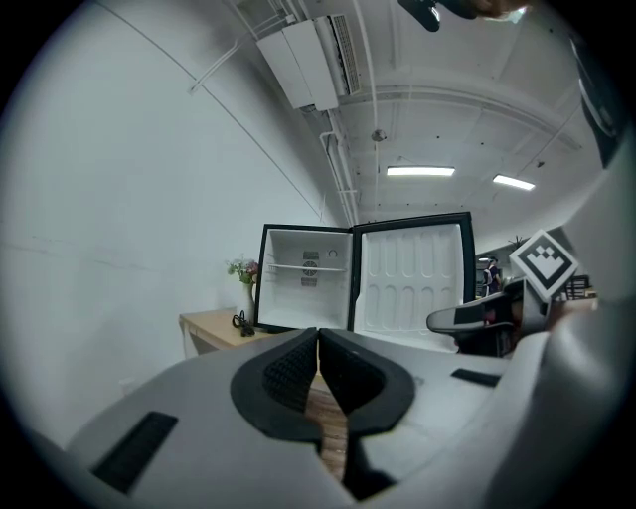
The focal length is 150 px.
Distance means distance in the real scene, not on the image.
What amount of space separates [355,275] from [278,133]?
1837 mm

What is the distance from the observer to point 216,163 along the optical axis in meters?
0.816

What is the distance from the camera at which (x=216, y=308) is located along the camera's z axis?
860mm

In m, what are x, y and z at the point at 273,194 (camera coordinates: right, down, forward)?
(-0.462, -0.632, 1.492)

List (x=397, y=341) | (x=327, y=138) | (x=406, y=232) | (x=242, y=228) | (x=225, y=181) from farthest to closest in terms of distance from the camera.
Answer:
(x=327, y=138) > (x=242, y=228) > (x=225, y=181) > (x=406, y=232) > (x=397, y=341)

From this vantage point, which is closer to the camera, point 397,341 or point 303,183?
point 397,341

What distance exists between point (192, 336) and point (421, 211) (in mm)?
6511

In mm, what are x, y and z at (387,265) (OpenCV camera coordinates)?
(246, 42, 503)

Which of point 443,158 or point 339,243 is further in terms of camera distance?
point 443,158

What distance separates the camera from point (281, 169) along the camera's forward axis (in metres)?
1.591

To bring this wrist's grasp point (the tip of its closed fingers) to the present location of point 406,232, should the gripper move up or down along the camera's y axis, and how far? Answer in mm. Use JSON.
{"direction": "up", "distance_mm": 129}

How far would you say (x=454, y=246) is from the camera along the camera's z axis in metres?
0.367

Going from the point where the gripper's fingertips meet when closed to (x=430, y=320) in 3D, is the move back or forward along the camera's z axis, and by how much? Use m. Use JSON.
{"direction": "forward", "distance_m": 0.052}

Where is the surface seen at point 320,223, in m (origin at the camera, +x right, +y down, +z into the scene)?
(0.059, -0.622, 2.976)

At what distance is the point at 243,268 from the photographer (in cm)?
71.1

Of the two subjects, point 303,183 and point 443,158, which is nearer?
point 303,183

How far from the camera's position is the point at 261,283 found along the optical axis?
0.616m

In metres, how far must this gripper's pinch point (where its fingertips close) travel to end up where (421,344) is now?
0.457

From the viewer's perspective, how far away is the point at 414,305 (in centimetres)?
42.2

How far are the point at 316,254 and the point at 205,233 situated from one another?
0.705 m

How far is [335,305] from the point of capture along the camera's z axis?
0.804 metres

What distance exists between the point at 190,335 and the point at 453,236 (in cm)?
120.5

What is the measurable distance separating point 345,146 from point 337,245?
2.208 metres

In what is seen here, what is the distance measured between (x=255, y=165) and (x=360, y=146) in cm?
260.5

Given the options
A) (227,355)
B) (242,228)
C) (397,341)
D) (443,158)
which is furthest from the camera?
(443,158)

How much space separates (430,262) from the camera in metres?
0.412

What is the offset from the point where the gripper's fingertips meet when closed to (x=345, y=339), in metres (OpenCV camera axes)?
(0.010, 0.001, -0.022)
